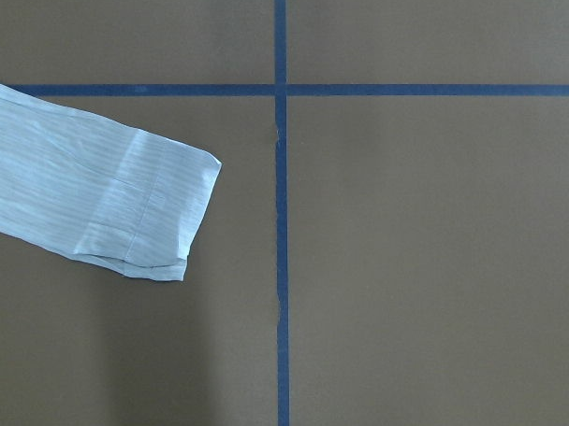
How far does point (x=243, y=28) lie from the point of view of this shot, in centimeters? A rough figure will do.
Around 38 cm
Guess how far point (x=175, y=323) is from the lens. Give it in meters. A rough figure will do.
Around 0.38 m
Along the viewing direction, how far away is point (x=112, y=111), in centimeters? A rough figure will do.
Around 37 cm
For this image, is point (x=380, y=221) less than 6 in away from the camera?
No
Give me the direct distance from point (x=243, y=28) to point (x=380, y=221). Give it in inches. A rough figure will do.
Around 8 in
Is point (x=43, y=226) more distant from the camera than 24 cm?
Yes
